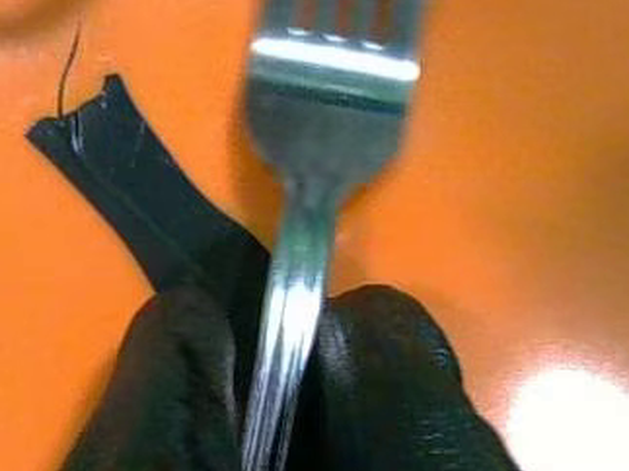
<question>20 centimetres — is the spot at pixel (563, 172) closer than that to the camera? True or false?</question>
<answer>true</answer>
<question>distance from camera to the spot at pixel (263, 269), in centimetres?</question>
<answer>I'd estimate 10.7 centimetres.</answer>
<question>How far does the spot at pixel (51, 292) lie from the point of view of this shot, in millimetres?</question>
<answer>104 millimetres, roughly.</answer>
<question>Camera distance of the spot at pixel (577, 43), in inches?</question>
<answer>That's 4.6 inches.</answer>
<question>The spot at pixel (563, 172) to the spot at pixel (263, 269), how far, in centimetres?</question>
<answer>4.3 centimetres</answer>
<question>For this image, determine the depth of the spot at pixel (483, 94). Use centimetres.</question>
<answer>Roughly 11.4 centimetres from the viewpoint.</answer>
